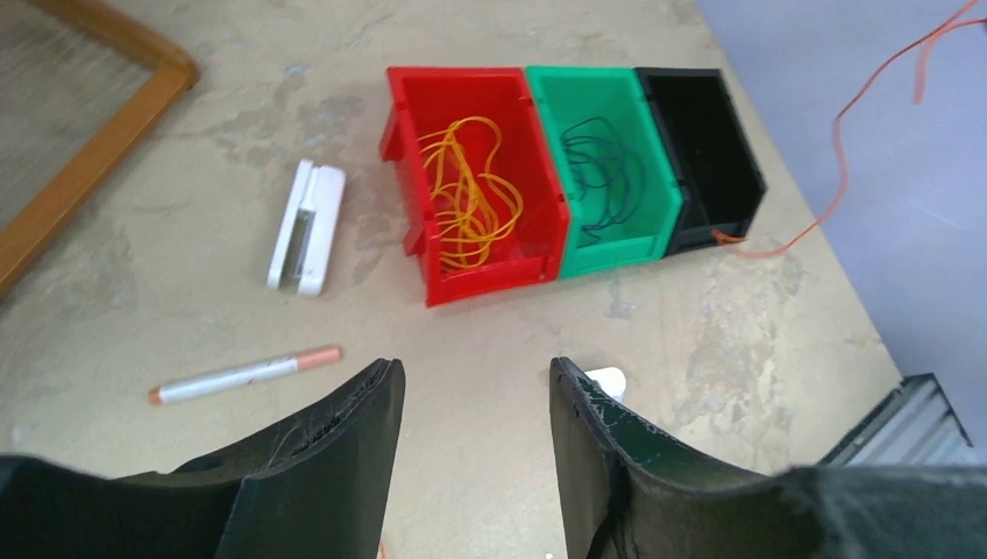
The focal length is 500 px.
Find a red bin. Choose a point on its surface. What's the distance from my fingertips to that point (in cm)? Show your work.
Where the fingertips would meet: at (474, 369), depth ≈ 14.8 cm
Red bin: at (440, 96), depth ≈ 40.7 cm
Ahead = object depth − fingertip depth = 40.7 − 14.8 = 25.9 cm
Right of the fingertips ≈ -4.2 cm
Down from the fingertips ≈ -17.8 cm
Distance = √(ahead² + right² + down²) = √(25.9² + (-4.2)² + (-17.8)²) = 31.7 cm
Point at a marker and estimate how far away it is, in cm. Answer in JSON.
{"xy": [179, 390], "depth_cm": 33.1}
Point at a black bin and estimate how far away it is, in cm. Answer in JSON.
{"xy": [714, 165], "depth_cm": 54.7}
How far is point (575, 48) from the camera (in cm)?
56.9
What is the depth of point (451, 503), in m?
0.39
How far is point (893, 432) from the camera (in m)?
0.59
